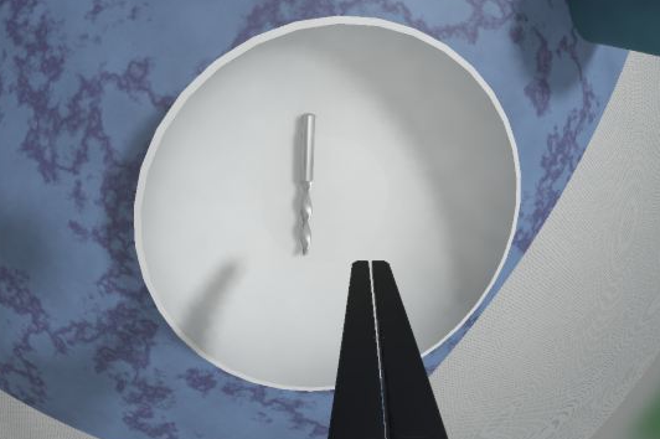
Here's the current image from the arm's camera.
In the wrist camera's image, what's the vertical gap between the cup near 649,5 and the gripper's pointing direction, in centimetres? -> Up: 11.3 centimeters.
What's the left-right separation from the fingertips to the bowl near 371,195, in centimetres? -> Right: 0.7 centimeters.
What forward advance puts the fingertips level with the drill bit near 307,177, in centimetres? -> 6.8 centimeters.
I'd like the distance from the camera to the cup near 649,5. In centimetres, please. -> 13.8 centimeters.
Estimate the distance between the fingertips and pixel 298,56. In centimetres, please. -> 9.1 centimeters.
How far is pixel 135,149 beyond where the jaws currently end, along the gripper axis, in centimetres? -> 6.0 centimeters.
Sideways distance, fingertips to the drill bit near 307,177, in centimetres? -> Left: 2.7 centimeters.
What lateral offset do the fingertips have to make up to be aligned with the cup near 649,5, in centimetres? -> Right: 17.6 centimeters.
